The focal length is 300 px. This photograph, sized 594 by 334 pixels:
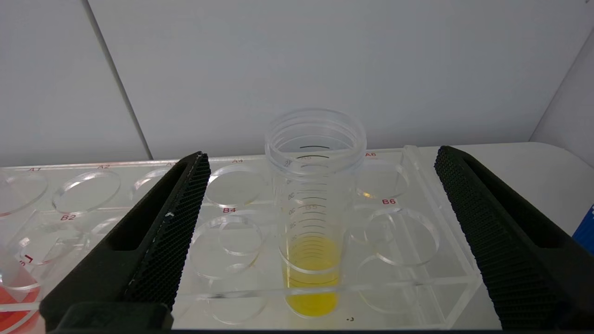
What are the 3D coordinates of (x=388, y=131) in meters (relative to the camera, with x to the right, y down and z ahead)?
(0.089, -0.040, 0.301)

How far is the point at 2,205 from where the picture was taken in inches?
6.11

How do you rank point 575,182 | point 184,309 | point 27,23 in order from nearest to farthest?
point 184,309, point 27,23, point 575,182

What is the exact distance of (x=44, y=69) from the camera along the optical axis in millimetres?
240

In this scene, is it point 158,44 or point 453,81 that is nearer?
point 158,44

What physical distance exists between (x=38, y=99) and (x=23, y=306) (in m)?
0.198

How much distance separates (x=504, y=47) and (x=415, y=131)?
0.101 m

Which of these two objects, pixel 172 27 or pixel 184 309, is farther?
pixel 172 27

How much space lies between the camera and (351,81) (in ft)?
0.875

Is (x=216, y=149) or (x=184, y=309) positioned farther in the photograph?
(x=216, y=149)

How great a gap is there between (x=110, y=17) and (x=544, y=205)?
35.7 cm

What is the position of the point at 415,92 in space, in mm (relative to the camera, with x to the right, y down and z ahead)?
(107, -72, 277)

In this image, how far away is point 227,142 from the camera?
0.971 ft

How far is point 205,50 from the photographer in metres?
0.240

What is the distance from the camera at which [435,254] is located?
178mm

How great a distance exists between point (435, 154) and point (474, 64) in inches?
3.35

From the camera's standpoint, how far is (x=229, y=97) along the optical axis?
0.876 feet

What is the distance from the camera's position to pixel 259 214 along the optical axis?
0.202m

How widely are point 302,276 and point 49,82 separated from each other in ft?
0.881

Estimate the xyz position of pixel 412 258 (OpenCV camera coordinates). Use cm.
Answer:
(6.6, 5.2, 17.7)

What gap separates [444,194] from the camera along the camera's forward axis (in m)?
0.241

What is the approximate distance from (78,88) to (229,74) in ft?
0.419

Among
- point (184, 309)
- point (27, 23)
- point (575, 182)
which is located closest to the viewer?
point (184, 309)
